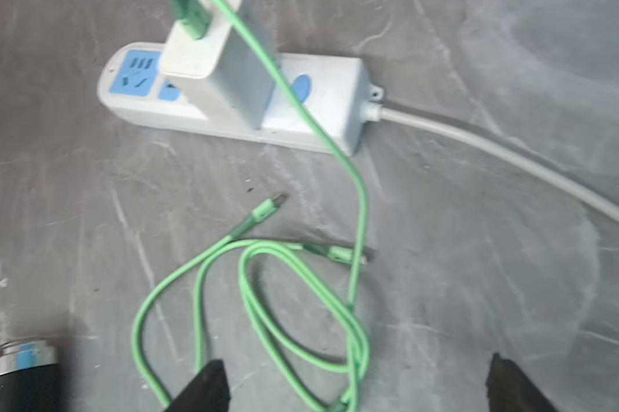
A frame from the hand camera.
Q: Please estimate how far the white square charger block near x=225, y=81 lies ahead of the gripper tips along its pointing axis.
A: 13 centimeters
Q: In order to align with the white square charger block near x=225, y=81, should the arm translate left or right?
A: Left
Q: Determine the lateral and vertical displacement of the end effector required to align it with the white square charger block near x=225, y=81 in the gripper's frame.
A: Left 7 centimeters / up 3 centimeters
